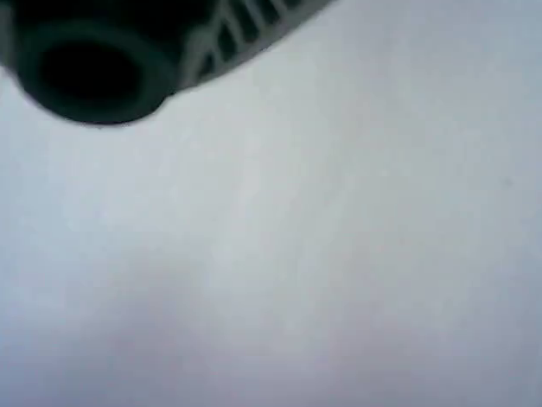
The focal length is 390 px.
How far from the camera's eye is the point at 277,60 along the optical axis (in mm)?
168

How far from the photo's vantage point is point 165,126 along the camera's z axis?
0.181m

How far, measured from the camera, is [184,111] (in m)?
0.178

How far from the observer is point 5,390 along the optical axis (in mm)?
244

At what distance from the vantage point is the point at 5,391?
0.803 feet

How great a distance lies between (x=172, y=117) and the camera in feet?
0.589
